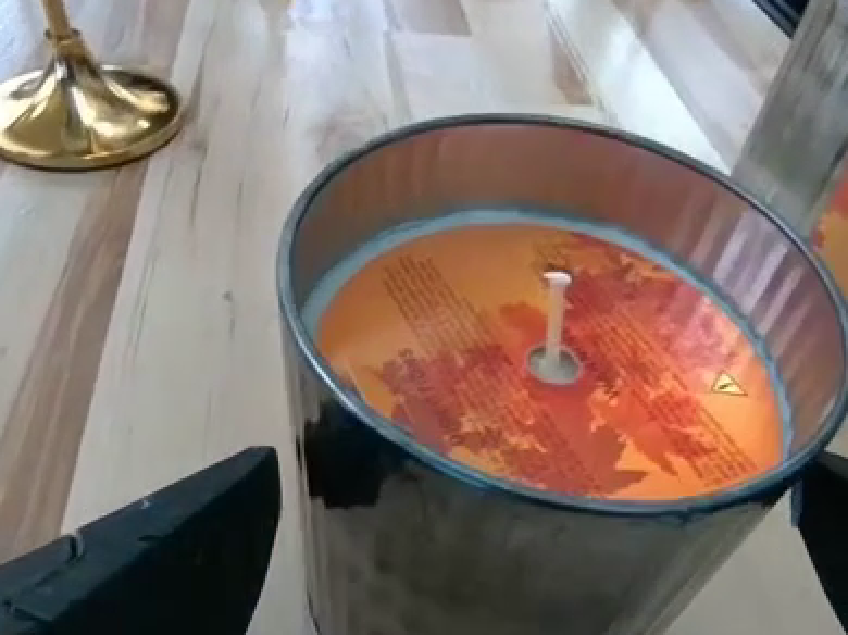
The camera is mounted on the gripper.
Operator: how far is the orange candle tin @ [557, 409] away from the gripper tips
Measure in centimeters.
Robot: ~1.6 cm
